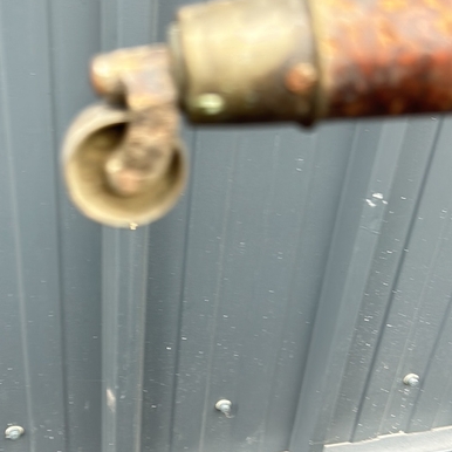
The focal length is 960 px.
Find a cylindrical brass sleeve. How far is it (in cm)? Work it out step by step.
Position in the image: (246, 57)
Opposite edges: (172, 64), (313, 52)
Apparent size = sqrt((313 - 172)^2 + (64 - 52)^2) = 142 px
Actual size: about 3.4 cm
Distance from the camera = focal length * actual size / apparent size = 960 * 3.4 / 142 = 23.0 cm
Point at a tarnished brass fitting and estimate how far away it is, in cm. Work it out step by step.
Position in the image: (128, 142)
Opposite edges: (118, 226), (139, 48)
Apparent size = sqrt((139 - 118)^2 + (226 - 48)^2) = 179 px
Actual size: about 4.6 cm
Distance from the camera = focal length * actual size / apparent size = 960 * 4.6 / 179 = 24.7 cm
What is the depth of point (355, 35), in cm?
22.5
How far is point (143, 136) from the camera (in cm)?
23.9
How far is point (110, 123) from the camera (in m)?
0.244
